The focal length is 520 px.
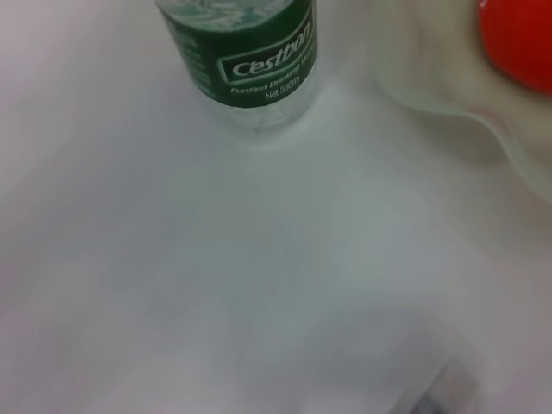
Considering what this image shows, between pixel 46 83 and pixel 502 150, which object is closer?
pixel 502 150

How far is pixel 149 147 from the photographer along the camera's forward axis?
0.820ft

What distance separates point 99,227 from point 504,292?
0.179 m

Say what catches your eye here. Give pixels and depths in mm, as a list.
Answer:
- bottle (251, 60): 184 mm

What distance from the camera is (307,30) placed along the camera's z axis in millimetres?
189

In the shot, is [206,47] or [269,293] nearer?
[206,47]

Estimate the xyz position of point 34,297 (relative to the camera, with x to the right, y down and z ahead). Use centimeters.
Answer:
(-11.0, 3.9, 23.4)

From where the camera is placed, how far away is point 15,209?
24.7cm

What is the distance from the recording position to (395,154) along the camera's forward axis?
23.9 centimetres

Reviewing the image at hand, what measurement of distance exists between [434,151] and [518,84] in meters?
0.048

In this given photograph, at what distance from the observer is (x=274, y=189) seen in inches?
9.40

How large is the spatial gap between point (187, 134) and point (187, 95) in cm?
2.1

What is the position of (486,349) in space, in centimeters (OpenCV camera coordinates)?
(8.2, 5.7, 21.1)

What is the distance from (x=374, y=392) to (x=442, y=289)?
0.051 meters

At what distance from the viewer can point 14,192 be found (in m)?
0.249

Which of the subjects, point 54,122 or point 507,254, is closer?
point 507,254

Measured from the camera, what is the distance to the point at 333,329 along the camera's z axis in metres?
0.218

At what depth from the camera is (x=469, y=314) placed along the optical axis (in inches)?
8.50
